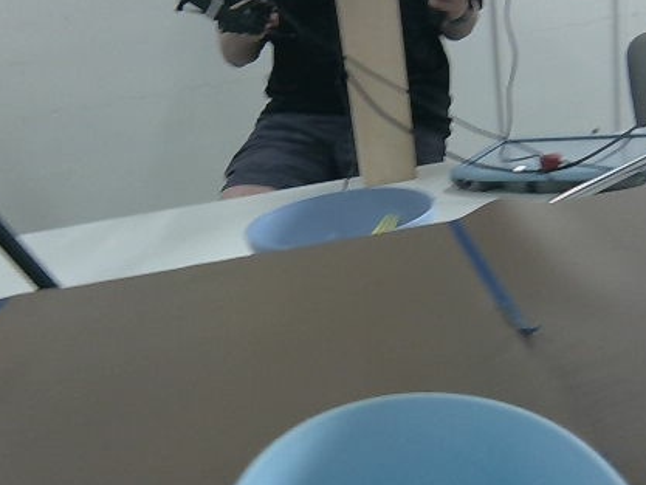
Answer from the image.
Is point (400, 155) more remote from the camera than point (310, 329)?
yes

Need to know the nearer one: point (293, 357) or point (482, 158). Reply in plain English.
That would be point (293, 357).

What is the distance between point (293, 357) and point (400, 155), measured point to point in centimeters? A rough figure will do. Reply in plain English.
80 cm or so.

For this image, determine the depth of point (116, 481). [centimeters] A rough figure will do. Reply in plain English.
About 35 cm from the camera.

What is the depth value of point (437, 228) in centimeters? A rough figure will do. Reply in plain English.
It's about 62 cm away.

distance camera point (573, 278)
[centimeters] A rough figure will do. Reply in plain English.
47 cm.

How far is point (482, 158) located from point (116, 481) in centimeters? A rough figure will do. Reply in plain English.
The distance is about 91 cm.

